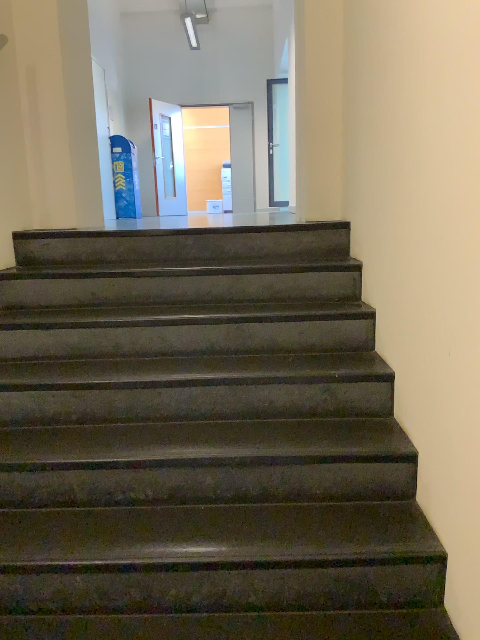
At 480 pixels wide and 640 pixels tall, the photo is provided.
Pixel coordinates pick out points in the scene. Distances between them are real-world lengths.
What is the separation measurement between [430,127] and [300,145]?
1.52 metres

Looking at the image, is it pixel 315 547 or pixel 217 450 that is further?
pixel 217 450

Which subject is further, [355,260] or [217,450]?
[355,260]

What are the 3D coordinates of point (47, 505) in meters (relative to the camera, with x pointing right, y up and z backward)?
(-0.61, -0.61, -1.70)

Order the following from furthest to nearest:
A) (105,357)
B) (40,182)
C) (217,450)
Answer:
(40,182), (105,357), (217,450)

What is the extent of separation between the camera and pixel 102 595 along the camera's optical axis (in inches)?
57.8

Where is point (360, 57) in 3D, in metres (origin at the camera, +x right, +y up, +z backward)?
(0.51, 1.08, -2.25)

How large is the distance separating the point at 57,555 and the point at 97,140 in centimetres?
252

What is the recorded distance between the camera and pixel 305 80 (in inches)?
109

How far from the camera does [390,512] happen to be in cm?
161

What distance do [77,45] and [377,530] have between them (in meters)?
2.86

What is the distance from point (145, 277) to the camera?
2443mm

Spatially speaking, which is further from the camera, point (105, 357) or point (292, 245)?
point (292, 245)

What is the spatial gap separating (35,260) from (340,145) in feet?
5.46

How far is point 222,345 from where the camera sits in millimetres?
2166

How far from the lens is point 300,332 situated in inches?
85.0

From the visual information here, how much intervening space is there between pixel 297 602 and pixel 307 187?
2.08 meters

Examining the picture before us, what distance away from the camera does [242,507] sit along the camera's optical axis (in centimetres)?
167

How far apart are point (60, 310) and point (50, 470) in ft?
2.81

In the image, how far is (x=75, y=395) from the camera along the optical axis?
194 centimetres

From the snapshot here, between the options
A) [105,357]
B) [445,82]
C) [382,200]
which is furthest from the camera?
[105,357]

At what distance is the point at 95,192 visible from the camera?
3.23 metres

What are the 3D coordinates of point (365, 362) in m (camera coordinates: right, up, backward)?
(0.48, -0.19, -2.04)
